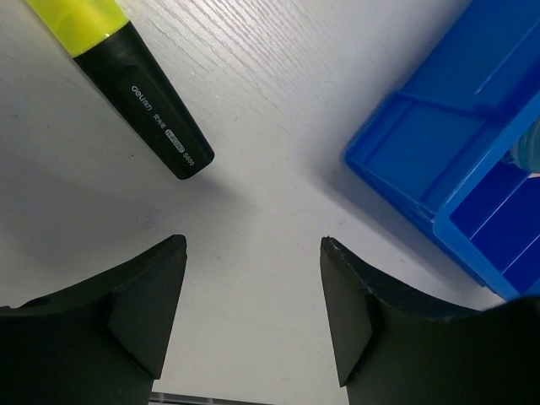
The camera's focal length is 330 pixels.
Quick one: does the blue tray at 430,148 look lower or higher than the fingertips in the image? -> higher
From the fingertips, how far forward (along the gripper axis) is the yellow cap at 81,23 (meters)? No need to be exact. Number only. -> 0.05
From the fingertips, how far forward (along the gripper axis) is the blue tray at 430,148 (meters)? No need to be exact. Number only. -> 0.05
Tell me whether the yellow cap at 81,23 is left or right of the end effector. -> left
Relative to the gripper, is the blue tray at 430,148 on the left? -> no
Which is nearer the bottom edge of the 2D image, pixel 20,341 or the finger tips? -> pixel 20,341
